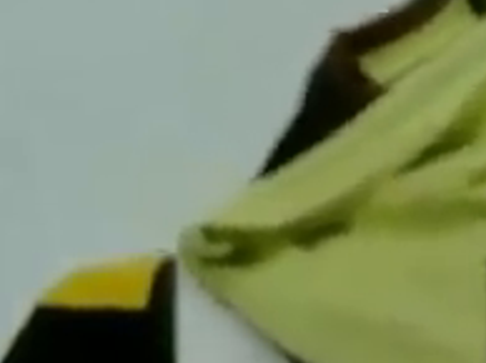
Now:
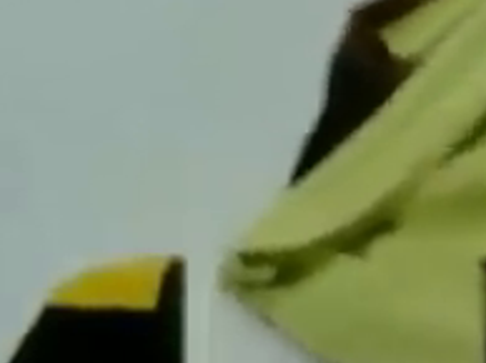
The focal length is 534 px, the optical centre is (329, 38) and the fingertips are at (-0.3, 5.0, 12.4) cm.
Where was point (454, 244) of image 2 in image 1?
[398, 251]
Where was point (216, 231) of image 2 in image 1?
[184, 213]
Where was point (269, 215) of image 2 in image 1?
[233, 202]
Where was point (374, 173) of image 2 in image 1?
[333, 178]
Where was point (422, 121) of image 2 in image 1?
[385, 137]
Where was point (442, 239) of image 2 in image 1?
[387, 245]
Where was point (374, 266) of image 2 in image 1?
[322, 262]
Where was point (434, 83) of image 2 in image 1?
[402, 105]
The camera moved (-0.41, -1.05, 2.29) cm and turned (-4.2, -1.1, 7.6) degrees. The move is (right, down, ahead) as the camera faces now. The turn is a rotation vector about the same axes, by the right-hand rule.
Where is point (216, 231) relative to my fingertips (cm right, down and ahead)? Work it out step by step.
In image 1: (184, 213)
Lens distortion: significant, but it mostly cancels in the depth
Without the rotation = (184, 213) rotated by (4.2, 1.1, -7.6) degrees = (219, 186)
Shift in y = 186 - 231 = -45 px
Pixels from centre = 186 - 38 = 148 px
Depth = (focal length * move down - pixels from centre * move ahead) / shift = (534 * (-1.05) - 148 * 2.29) / (-45) = (-560.7 - 338.92) / (-45) = -899.62 / (-45) = 20.0 cm
Right of the camera ≈ -4.5 cm
Down from the camera ≈ 7.7 cm
From the fingertips = (right, down, depth) - fingertips = (-4.5, 7.7, 20.0) - (-0.3, 5.0, 12.4) = (-4.2, 2.7, 7.6) cm
Is that point where the fingertips would close? no
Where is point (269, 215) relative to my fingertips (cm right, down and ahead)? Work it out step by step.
In image 1: (233, 202)
Lens distortion: small
Without the rotation = (233, 202) rotated by (4.2, 1.1, -7.6) degrees = (265, 170)
Shift in y = 170 - 215 = -45 px
Pixels from centre = 170 - 38 = 132 px
Depth = (focal length * move down - pixels from centre * move ahead) / shift = (534 * (-1.05) - 132 * 2.29) / (-45) = (-560.7 - 302.28) / (-45) = -862.98 / (-45) = 19.2 cm
Right of the camera ≈ -2.3 cm
Down from the camera ≈ 6.7 cm
From the fingertips = (right, down, depth) - fingertips = (-2.3, 6.7, 19.2) - (-0.3, 5.0, 12.4) = (-2.0, 1.7, 6.8) cm
Is that point where the fingertips would close? no
